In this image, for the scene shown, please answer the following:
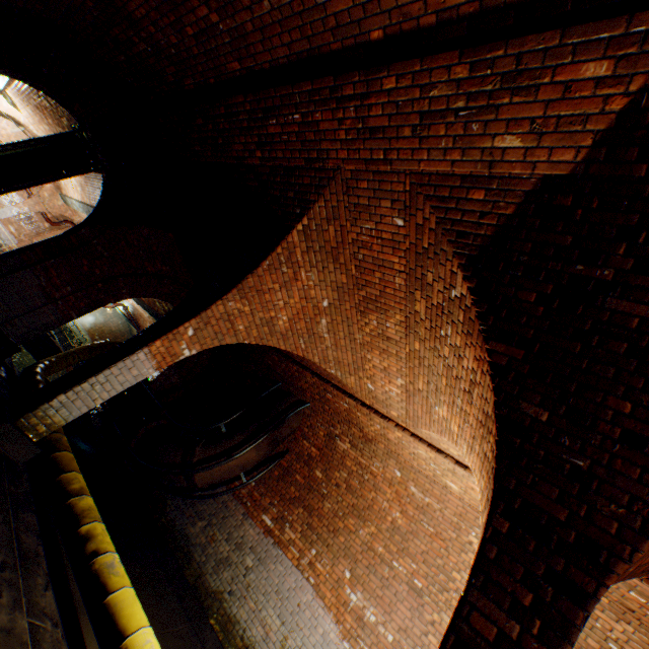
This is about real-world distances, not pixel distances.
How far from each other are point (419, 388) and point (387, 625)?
4.34m

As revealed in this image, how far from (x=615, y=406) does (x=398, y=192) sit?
8.42 feet

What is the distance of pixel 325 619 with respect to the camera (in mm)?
5816

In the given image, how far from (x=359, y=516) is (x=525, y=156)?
6.86 m

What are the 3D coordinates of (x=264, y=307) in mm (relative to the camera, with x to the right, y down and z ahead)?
(-984, -273, 5293)

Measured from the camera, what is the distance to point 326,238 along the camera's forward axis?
4.41m

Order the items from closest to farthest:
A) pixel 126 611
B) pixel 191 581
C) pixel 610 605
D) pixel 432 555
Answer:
pixel 126 611 < pixel 610 605 < pixel 432 555 < pixel 191 581

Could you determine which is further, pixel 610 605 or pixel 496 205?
pixel 610 605

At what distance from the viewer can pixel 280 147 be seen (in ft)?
13.5

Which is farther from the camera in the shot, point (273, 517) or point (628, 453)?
point (273, 517)

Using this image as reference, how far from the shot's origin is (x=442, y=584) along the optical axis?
5629 mm

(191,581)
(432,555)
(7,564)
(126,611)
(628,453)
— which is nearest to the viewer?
(628,453)

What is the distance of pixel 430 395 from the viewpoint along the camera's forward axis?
14.7ft

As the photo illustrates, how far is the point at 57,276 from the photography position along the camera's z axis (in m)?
7.54

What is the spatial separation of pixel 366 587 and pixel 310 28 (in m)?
8.27

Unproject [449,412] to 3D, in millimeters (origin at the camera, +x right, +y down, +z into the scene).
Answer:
(1560, 1093, 4043)

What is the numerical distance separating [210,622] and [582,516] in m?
6.93

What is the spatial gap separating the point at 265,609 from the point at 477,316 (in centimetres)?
673

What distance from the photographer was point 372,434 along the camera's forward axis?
6.42 metres

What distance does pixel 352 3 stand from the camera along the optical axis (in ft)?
8.69

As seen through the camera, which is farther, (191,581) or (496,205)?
(191,581)

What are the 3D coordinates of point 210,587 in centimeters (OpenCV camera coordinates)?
(-228, 525, 647)

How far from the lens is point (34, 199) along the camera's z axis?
1744 cm
